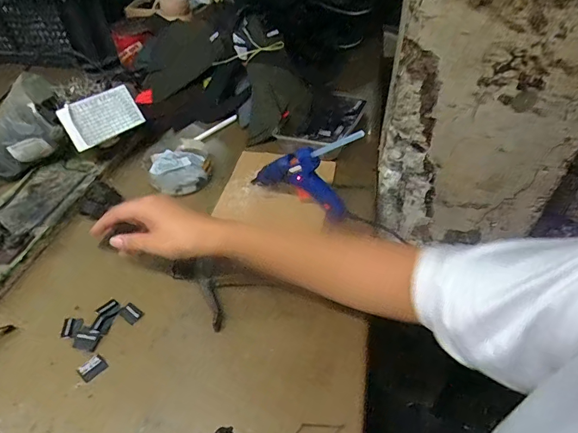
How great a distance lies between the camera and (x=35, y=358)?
1.393 ft

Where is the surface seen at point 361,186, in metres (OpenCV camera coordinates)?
(0.114, -0.046, 0.642)

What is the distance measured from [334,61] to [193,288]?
2.641 ft

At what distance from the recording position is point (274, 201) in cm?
58.9

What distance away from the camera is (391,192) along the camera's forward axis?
0.634m

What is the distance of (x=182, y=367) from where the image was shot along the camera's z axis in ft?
1.372

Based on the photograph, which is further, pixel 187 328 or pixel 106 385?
pixel 187 328

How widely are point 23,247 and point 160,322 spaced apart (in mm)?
212

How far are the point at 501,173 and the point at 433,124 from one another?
4.27 inches

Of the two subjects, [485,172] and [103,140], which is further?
[103,140]

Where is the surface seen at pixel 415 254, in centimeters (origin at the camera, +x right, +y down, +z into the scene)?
(12.0, 3.6, 39.1)

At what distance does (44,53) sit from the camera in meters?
0.906

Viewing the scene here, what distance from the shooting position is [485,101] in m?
0.440

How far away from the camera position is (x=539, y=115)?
17.21 inches

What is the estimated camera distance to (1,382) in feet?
1.336

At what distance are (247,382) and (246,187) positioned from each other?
28.8cm

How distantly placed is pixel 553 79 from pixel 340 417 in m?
0.388

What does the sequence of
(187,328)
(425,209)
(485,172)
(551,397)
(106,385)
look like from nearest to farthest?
1. (551,397)
2. (106,385)
3. (187,328)
4. (485,172)
5. (425,209)

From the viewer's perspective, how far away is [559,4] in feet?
1.204

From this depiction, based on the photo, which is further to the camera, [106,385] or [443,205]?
[443,205]

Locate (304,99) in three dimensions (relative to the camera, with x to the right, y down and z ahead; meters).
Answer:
(0.027, -0.197, 0.692)

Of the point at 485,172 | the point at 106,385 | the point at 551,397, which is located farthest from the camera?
the point at 485,172

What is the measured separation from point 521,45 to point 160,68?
27.39 inches
